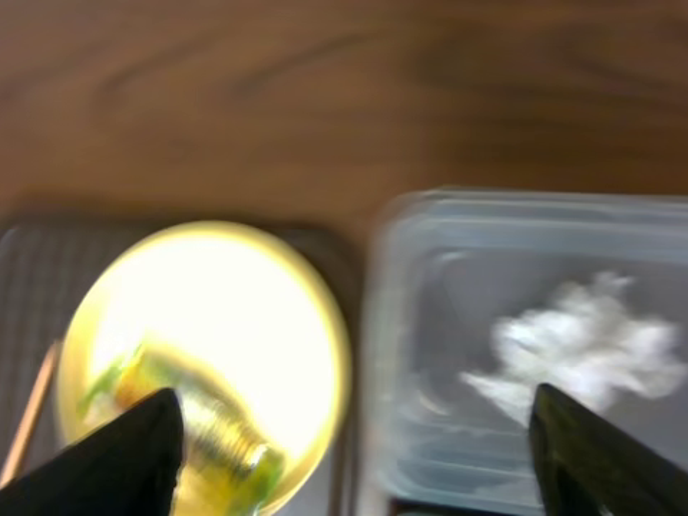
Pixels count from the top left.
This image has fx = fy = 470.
Is the spot at (624, 126) less than 60 cm out from the lens? (Y/N) Answer: Y
How far away from the viewer does the spot at (277, 152) sit? Answer: about 32.3 cm
How far off is the spot at (427, 201) from whoever took this picture? Answer: about 30.5 cm
At what distance from the camera does the spot at (409, 288) appear? Answer: about 29.7 cm
Report the depth value at the spot at (407, 209). Answer: about 30.6 cm
So how far away from us is the spot at (35, 231) in this picture? Answer: about 33.7 cm
